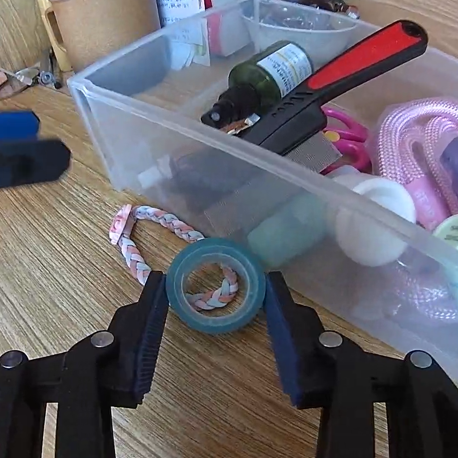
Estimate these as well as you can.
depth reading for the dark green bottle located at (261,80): 18 centimeters
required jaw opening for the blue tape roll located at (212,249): 4 centimeters
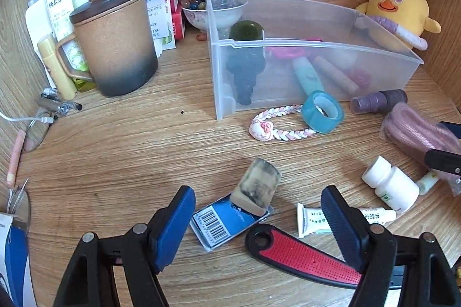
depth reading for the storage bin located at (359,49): 15 centimeters
